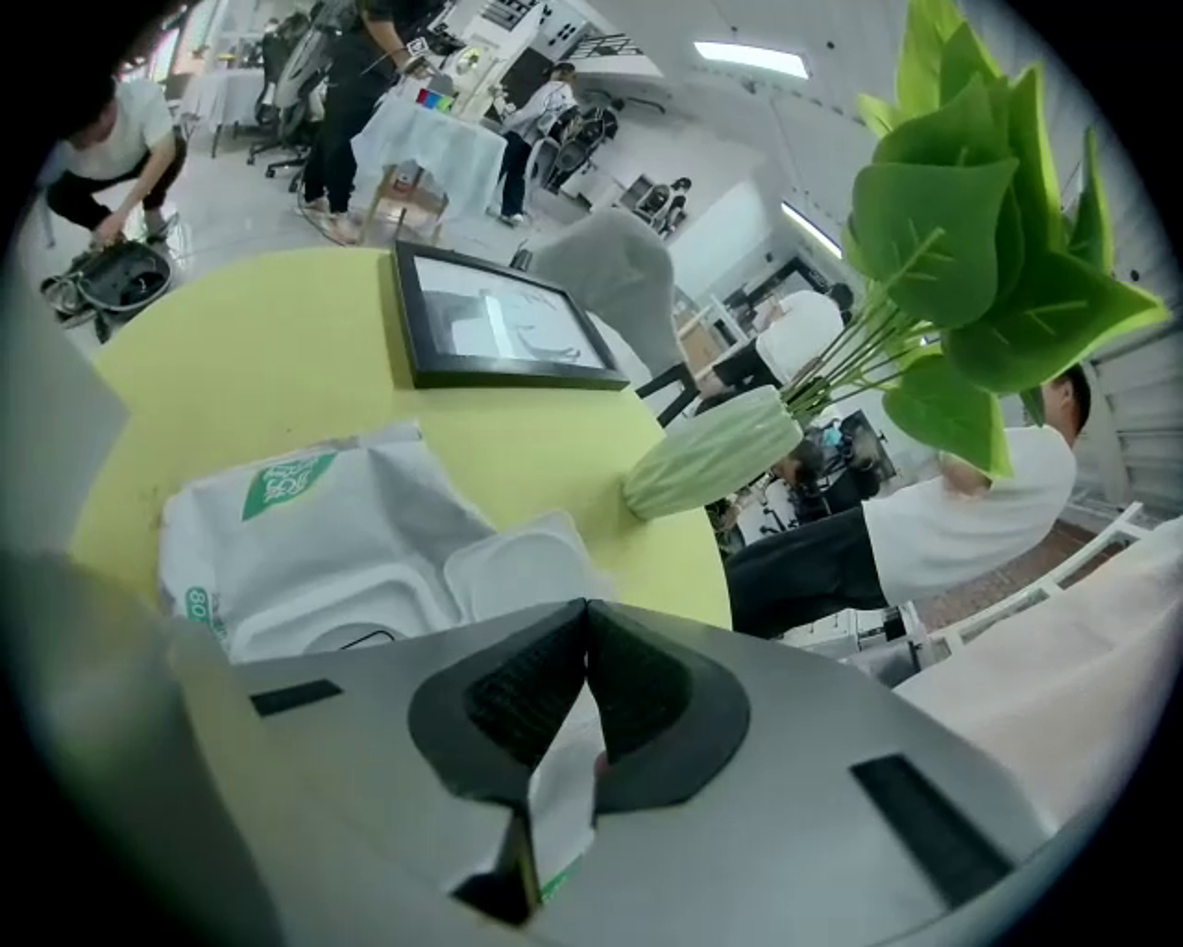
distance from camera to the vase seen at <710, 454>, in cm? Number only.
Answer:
15.7
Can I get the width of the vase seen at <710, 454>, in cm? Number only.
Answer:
5.5
